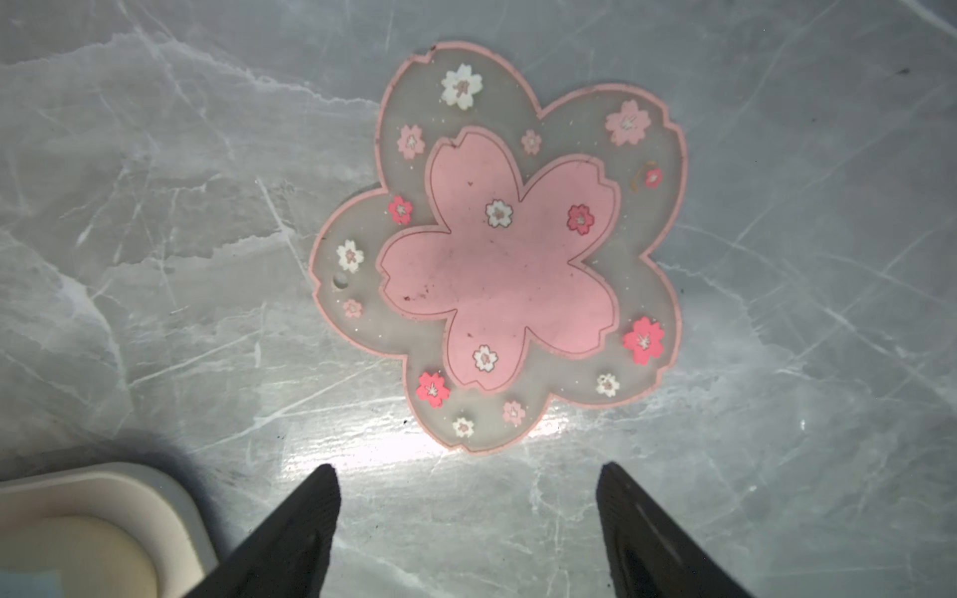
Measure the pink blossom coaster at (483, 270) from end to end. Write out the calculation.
Physical span ~ 14.4 cm
Edge pixels: (334, 212), (676, 302)
Apparent span = sqrt((676 - 334)**2 + (302 - 212)**2) = 354 px
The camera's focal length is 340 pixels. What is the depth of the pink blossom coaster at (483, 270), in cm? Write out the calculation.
Depth = focal length * physical span / apparent span = 340 * 14.4 / 354 = 13.8 cm
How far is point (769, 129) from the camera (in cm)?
12.6
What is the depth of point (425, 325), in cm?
14.4
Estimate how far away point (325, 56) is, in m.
0.126
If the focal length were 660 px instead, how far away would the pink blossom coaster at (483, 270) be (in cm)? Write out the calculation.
Depth = focal length * physical span / apparent span = 660 * 14.4 / 354 = 26.8 cm
